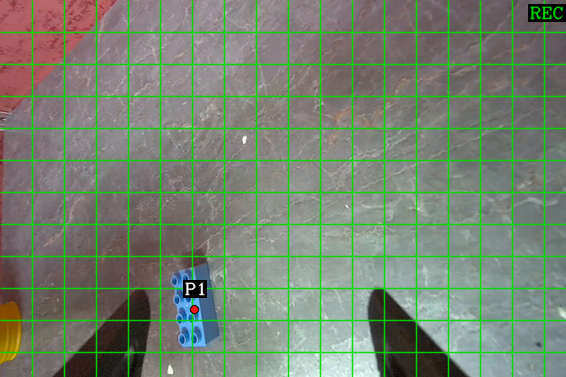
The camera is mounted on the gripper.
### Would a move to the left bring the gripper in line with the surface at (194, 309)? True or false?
True.

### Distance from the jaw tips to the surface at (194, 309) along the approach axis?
About 11.0 centimeters.

